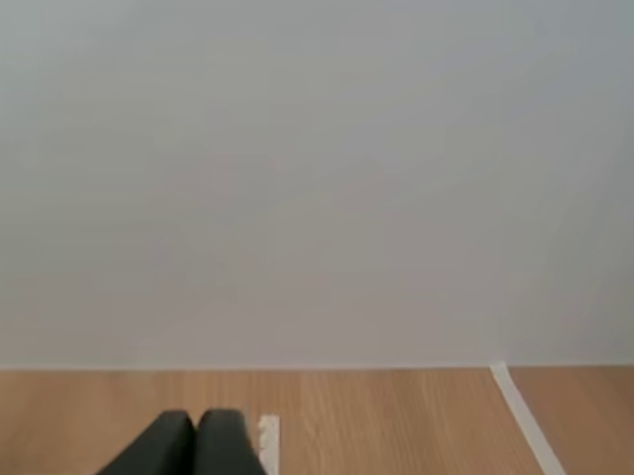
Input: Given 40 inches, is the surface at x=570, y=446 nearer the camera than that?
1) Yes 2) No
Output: 1)
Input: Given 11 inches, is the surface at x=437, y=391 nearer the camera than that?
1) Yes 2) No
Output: 2)
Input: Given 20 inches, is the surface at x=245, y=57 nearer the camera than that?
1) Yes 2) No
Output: 1)
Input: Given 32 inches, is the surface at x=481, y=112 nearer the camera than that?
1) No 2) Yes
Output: 2)
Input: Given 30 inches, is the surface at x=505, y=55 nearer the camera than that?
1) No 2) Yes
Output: 2)
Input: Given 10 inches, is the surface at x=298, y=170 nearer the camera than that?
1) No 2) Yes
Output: 1)
